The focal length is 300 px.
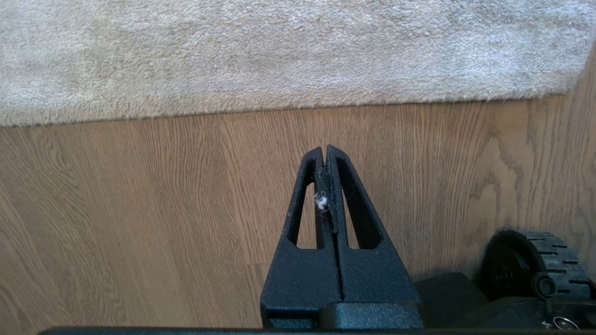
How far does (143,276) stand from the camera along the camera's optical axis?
57.7 centimetres

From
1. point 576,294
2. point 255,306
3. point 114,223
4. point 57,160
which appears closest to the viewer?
point 576,294

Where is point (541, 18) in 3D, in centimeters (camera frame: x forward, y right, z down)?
(35.6, 29.3, -18.7)

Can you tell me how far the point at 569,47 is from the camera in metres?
0.362

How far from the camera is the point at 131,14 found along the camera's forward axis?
38.1cm

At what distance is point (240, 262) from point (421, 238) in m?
0.323

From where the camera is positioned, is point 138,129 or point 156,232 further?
point 156,232

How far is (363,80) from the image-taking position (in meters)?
0.398

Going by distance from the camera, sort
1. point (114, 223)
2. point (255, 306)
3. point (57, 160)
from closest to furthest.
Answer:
point (57, 160), point (114, 223), point (255, 306)

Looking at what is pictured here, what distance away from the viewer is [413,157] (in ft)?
1.481

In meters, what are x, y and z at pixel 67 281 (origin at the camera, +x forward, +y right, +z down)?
(0.594, -0.456, 0.215)

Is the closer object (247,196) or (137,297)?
(247,196)

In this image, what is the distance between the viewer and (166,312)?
61.4 cm

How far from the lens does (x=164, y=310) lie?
612mm

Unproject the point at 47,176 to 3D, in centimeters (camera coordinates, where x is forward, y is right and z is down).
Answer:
(50.1, -41.9, 0.4)

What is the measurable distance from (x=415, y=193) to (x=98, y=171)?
514 mm

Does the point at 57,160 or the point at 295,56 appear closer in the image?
the point at 295,56

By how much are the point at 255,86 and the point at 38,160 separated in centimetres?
38.8

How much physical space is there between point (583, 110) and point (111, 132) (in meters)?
0.686

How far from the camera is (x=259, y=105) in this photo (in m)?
0.422

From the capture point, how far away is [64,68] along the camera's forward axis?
414 mm

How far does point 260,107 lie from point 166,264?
35.5cm

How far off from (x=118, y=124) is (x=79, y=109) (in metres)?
0.055
